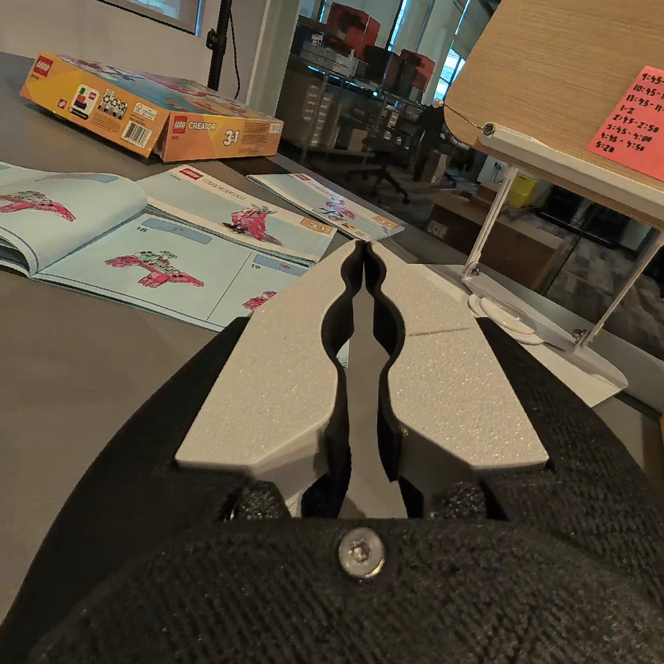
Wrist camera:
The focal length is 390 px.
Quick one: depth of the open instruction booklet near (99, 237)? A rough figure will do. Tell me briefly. Somewhere near 298 millimetres.
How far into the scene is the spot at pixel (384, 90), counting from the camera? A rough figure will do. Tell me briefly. I'd say 4158 millimetres.
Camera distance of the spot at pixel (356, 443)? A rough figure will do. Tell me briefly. 220 millimetres from the camera.
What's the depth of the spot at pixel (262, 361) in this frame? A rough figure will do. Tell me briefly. Its depth is about 88 millimetres.
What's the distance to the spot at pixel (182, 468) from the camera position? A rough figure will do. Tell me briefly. The depth is 71 millimetres.
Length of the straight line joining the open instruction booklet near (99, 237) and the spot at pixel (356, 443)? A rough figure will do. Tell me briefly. Around 237 millimetres, point to point.
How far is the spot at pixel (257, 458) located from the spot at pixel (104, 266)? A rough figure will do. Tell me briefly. My estimate is 254 millimetres.
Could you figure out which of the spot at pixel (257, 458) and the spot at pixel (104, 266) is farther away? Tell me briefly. My answer is the spot at pixel (104, 266).
